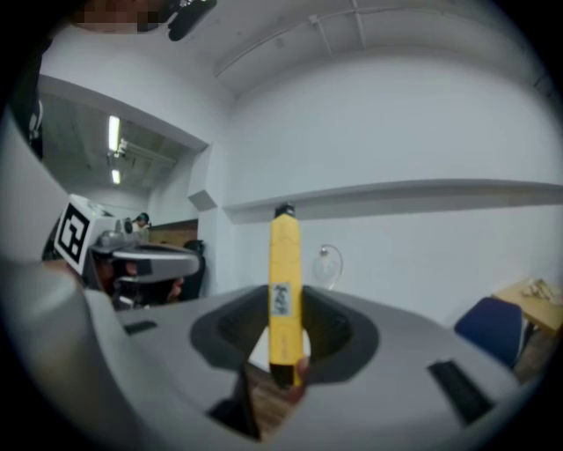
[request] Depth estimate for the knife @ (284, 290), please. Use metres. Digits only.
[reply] 0.10
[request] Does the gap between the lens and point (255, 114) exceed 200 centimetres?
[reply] no
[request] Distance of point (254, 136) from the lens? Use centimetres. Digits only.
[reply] 105
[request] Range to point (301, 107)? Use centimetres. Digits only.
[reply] 85
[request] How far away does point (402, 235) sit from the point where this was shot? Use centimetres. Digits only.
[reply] 61
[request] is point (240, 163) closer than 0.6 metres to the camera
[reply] no
